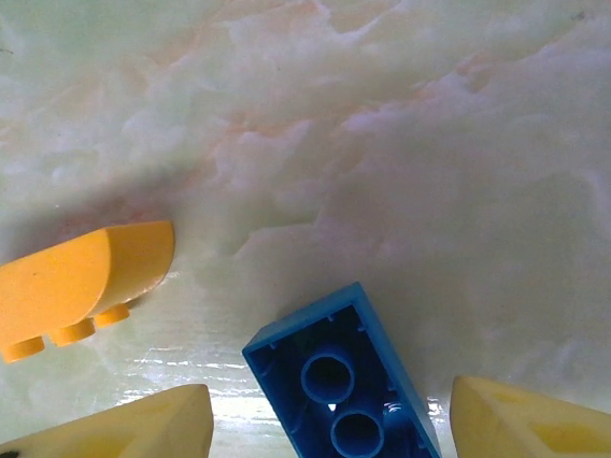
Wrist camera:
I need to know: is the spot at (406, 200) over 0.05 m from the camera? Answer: yes
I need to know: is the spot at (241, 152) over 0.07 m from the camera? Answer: yes
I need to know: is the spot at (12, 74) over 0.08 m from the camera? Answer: yes
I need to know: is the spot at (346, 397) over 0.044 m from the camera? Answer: yes
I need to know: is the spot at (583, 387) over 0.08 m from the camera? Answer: yes
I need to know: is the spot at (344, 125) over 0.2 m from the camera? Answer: no
